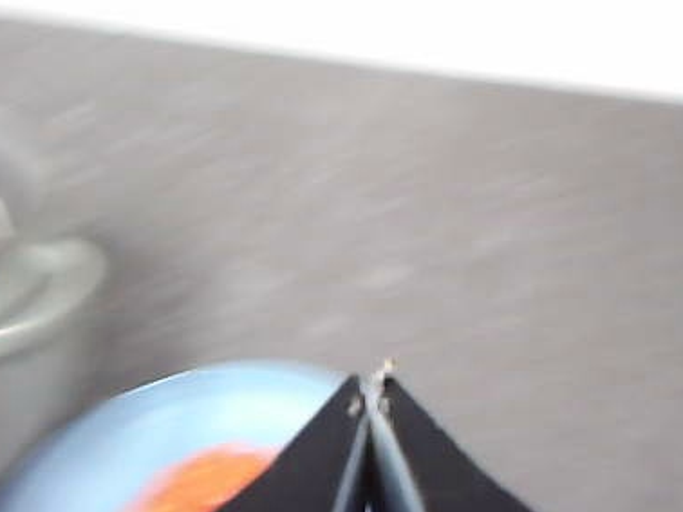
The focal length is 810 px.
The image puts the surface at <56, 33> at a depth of 857 millimetres.
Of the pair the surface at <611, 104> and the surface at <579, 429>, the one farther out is the surface at <611, 104>.
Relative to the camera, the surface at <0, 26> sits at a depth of 877 millimetres.
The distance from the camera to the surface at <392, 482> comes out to 99 millimetres.
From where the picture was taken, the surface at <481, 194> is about 610 millimetres away.
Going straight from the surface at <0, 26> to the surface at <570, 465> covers 751 millimetres.
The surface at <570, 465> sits 416 millimetres from the camera.
